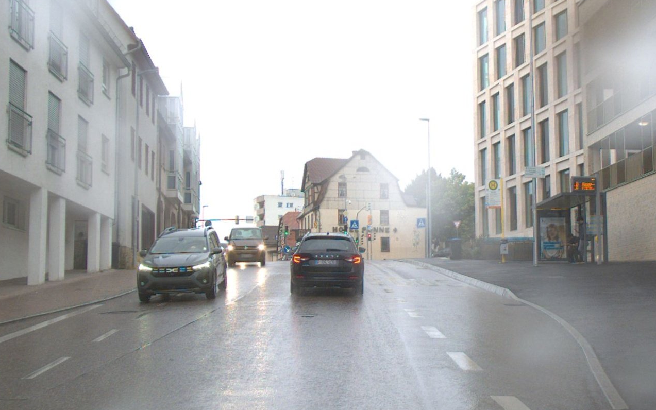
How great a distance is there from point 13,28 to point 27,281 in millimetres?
7200

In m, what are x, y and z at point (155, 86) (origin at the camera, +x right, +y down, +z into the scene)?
(-8.59, -5.61, 42.33)

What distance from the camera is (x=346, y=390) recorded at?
26.5ft

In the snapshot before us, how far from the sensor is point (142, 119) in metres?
38.9

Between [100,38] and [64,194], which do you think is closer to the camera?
[64,194]

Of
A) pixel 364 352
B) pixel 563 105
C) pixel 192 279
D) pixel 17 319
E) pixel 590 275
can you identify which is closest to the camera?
pixel 364 352

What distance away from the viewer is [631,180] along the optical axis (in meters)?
34.1

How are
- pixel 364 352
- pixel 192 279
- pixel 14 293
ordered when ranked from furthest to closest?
pixel 14 293, pixel 192 279, pixel 364 352

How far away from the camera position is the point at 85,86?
1137 inches

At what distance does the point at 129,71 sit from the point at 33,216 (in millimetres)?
12696

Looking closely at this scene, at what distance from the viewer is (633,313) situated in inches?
592

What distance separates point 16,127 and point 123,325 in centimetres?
1013

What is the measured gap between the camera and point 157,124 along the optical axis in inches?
1722

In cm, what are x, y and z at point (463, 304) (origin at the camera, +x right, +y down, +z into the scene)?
(289, 203, 1764)

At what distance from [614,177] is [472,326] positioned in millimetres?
24955

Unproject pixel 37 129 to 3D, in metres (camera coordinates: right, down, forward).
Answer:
(-8.03, -1.99, 23.67)

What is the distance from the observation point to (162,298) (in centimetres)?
2025

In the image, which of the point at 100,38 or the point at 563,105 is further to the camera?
the point at 563,105

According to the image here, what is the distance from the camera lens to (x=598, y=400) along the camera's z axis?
760 cm

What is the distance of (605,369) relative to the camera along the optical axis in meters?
9.51

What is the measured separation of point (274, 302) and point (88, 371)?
8465 mm

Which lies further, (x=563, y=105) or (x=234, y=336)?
(x=563, y=105)

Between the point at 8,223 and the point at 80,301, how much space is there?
7723 mm
